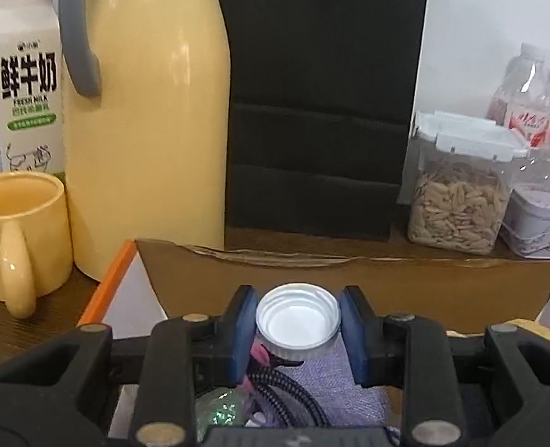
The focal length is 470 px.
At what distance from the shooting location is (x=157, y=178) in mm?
338

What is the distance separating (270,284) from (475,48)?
397mm

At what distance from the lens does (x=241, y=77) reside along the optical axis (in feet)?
1.46

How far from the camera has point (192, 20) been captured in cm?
31.0

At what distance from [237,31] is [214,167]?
0.15 m

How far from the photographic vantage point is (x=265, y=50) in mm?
431

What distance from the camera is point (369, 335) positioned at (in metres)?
0.11

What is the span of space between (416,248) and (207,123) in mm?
256

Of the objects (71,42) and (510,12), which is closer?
(71,42)

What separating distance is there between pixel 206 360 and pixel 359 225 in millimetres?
397

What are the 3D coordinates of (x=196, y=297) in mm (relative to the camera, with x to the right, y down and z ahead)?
(-54, 51, 318)

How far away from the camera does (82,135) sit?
320mm

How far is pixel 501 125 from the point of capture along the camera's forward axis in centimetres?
50.2

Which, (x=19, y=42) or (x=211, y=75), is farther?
(x=19, y=42)

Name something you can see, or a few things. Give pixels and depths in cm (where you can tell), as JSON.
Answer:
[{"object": "purple cloth", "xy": [335, 385]}, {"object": "black paper bag", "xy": [323, 64], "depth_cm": 42.7}, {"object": "milk carton", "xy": [24, 83], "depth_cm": 38.9}, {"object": "yellow thermos jug", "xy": [150, 77], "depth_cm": 30.4}, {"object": "box", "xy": [304, 259], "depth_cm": 30.7}, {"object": "yellow mug", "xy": [11, 228], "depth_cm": 29.5}]

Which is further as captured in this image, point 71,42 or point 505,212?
point 505,212

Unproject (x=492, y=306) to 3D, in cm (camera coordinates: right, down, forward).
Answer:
(16.3, 6.5, 32.6)

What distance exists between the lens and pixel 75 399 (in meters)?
0.07
